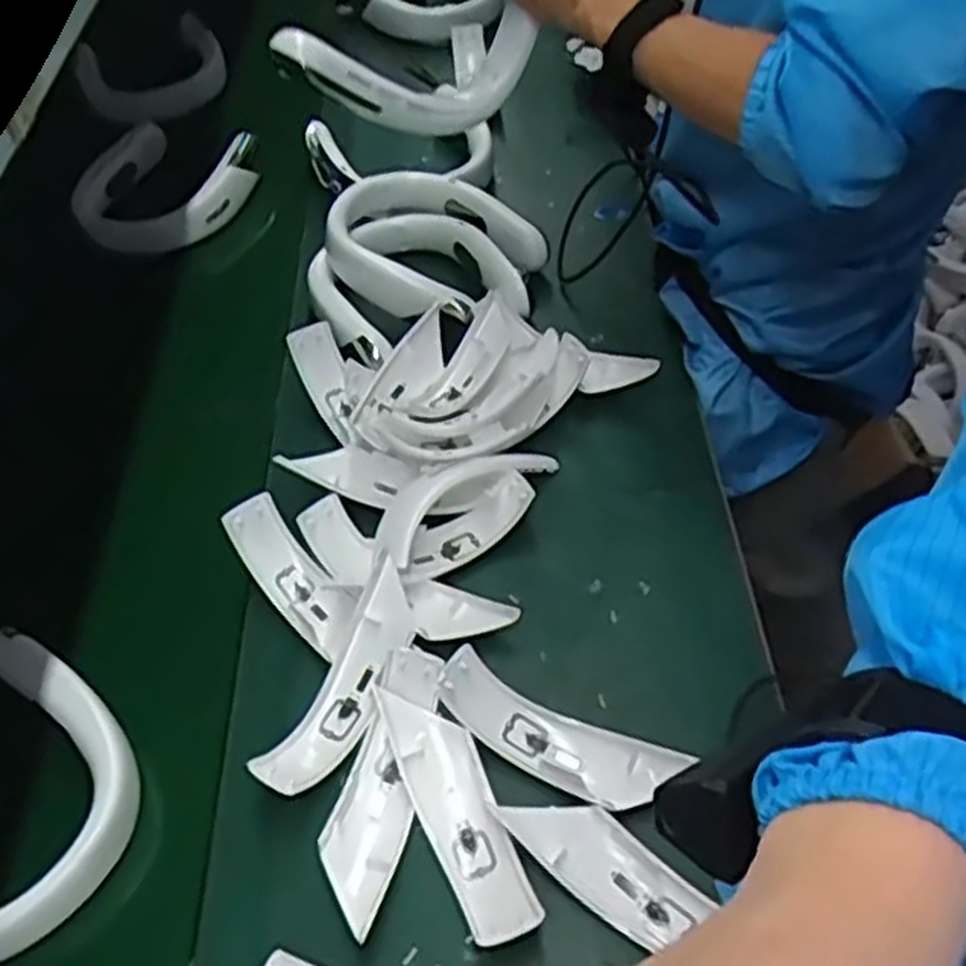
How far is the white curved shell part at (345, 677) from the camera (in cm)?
64.4
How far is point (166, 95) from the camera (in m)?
1.27
